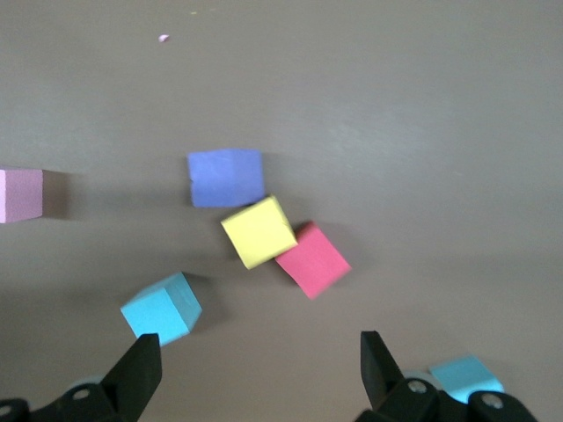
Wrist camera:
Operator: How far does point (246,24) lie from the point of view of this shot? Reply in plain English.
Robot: Depth: 40.0 cm.
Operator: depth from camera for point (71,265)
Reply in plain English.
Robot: 43.5 cm.
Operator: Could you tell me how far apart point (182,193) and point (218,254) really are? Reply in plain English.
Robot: Looks like 8.9 cm.
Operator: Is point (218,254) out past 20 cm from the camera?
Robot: yes
